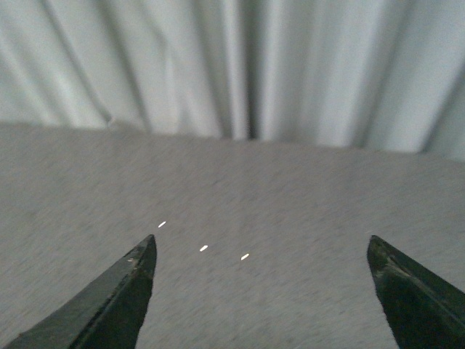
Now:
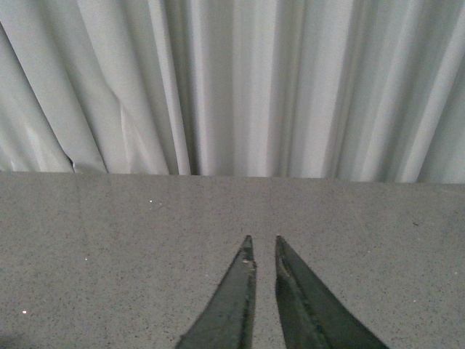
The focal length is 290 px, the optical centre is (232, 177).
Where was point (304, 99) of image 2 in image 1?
[410, 48]
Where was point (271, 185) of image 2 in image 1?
[349, 160]
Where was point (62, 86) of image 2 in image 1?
[97, 22]
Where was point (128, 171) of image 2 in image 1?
[174, 132]
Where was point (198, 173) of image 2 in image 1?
[256, 137]
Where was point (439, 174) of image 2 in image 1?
out of view
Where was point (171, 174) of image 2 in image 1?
[224, 137]
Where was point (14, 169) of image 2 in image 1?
[46, 123]
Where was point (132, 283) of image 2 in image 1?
[189, 287]
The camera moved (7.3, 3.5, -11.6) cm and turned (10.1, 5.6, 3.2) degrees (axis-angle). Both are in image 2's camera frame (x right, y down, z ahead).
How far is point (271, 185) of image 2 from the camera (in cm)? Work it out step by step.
In image 1: (349, 160)
Lens distortion: small
With the camera's turn undone = (349, 160) rotated by (-10.1, -5.6, -3.2) degrees = (318, 205)
Disparity in x = 318 - 271 = 47 px
Pixels from centre = 318 - 232 = 86 px
Depth = (focal length * move right - pixels from centre * move ahead) / disparity = (290 * 7.3 - 86 * (-11.6)) / 47 = (2117 - (-997.6)) / 47 = 3114.6 / 47 = 66.3 cm
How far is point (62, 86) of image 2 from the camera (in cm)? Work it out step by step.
In image 1: (97, 22)
Lens distortion: small
With the camera's turn undone = (97, 22) rotated by (-10.1, -5.6, -3.2) degrees = (65, 85)
Disparity in x = 65 - 62 = 3 px, too small to triangulate
Depth ~ 58.3 cm
